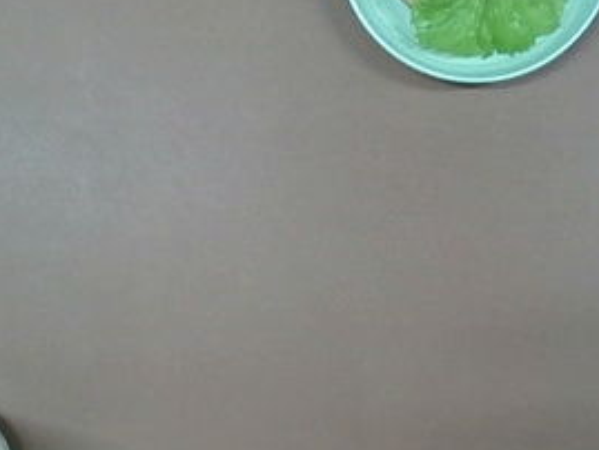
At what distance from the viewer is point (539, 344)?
0.653 metres

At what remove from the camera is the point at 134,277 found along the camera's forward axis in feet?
2.181

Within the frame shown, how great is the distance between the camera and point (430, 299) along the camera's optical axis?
2.152 feet

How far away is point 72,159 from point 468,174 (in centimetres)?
30.0

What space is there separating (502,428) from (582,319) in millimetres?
104

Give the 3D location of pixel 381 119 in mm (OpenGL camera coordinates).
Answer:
(62, 78, -660)

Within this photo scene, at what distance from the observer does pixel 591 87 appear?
655 mm

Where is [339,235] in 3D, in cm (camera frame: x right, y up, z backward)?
(3.1, -0.9, -65.9)

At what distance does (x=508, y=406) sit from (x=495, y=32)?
0.279 m

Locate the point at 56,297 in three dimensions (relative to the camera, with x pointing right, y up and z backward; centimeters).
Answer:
(-18.7, -5.7, -66.7)

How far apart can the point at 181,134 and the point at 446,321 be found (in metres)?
0.246

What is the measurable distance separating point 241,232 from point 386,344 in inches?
5.49

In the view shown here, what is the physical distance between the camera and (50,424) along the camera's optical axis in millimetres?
666

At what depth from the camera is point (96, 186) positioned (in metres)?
0.667

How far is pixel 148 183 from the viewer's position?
665 mm

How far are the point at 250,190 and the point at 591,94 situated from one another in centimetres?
26.6

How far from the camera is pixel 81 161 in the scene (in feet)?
2.191

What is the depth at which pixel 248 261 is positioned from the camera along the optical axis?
66.2 cm
